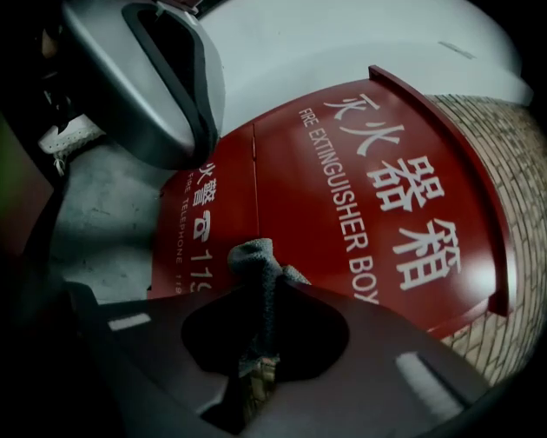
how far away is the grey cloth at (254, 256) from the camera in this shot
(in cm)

10.5

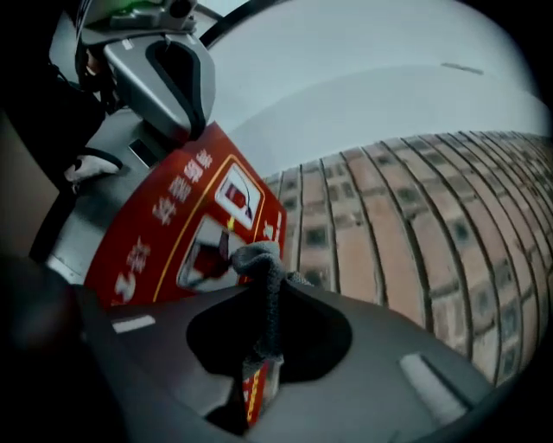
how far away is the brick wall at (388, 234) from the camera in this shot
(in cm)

15.4

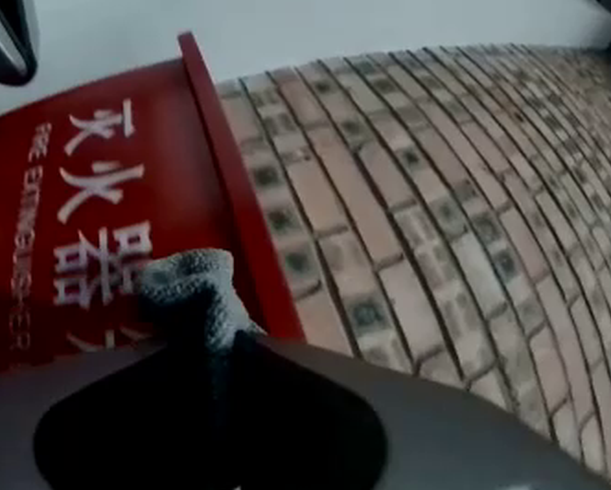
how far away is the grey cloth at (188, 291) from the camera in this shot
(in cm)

10.0

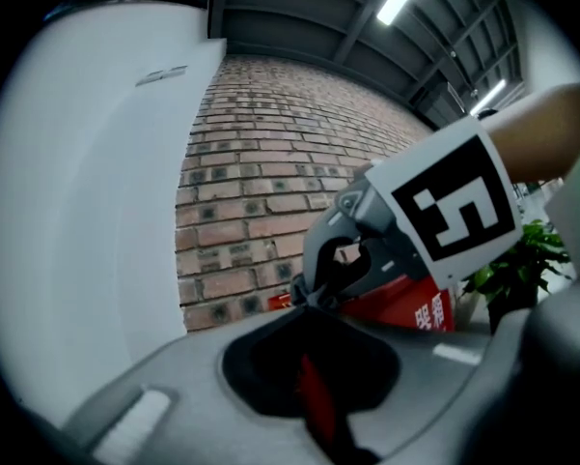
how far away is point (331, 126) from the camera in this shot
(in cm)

59.6

